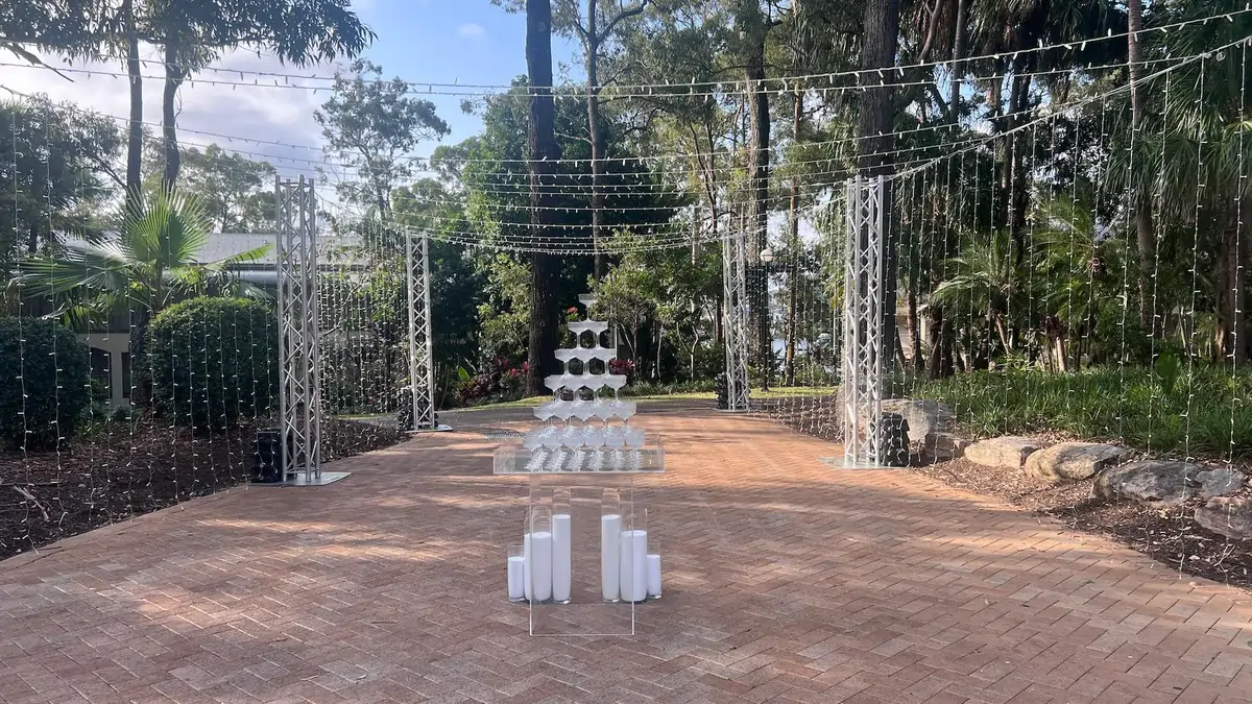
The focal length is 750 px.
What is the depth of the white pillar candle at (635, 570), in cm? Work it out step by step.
Opposite edges: (633, 530), (633, 602)
Real size ~ 36.7 cm
Apparent size = 602 - 530 = 72 px
Distance from the camera = focal length * real size / apparent size = 750 * 36.7 / 72 = 382.3 cm
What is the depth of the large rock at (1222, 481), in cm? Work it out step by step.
Opposite edges: (1197, 484), (1244, 475)
Real size ~ 33.4 cm
Apparent size = sqrt((1244 - 1197)**2 + (484 - 475)**2) = 48 px
Distance from the camera = focal length * real size / apparent size = 750 * 33.4 / 48 = 521.9 cm
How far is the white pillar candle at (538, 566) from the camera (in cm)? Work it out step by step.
Opposite edges: (539, 531), (539, 602)
Real size ~ 36.0 cm
Apparent size = 602 - 531 = 71 px
Distance from the camera = focal length * real size / apparent size = 750 * 36.0 / 71 = 380.3 cm
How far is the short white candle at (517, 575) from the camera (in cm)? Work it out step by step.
Opposite edges: (515, 555), (516, 601)
Real size ~ 24.2 cm
Apparent size = sqrt((516 - 515)**2 + (601 - 555)**2) = 46 px
Distance from the camera = focal length * real size / apparent size = 750 * 24.2 / 46 = 394.6 cm
